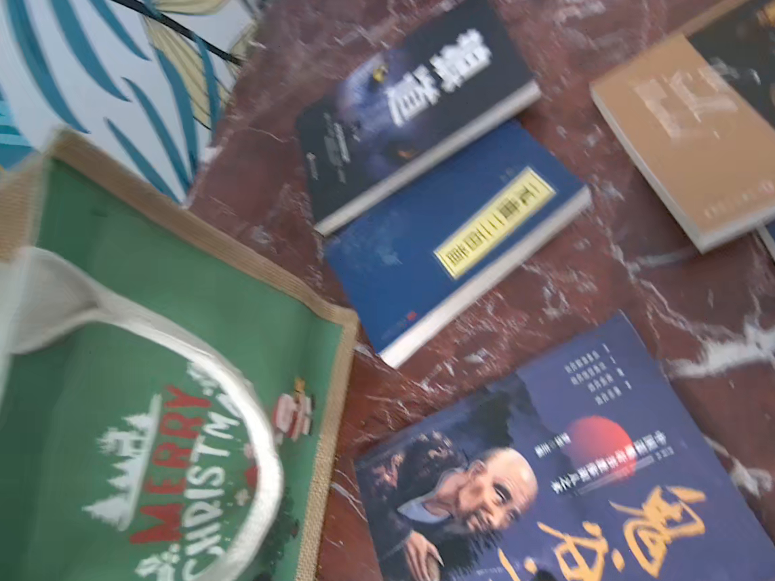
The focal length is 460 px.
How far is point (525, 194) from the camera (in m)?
0.336
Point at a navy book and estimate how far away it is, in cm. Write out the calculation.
Position in the image: (567, 474)
Opposite edges: (378, 558), (707, 445)
Span in the image = √((707 − 378)² + (558 − 445)²) = 348 px
Real span ≈ 20.9 cm
Depth = focal length × real span / span in the image = 460 × 20.9 / 348 = 27.6 cm
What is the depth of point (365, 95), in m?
0.435
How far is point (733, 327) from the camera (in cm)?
27.2
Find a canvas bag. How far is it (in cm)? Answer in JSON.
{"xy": [42, 367], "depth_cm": 18.8}
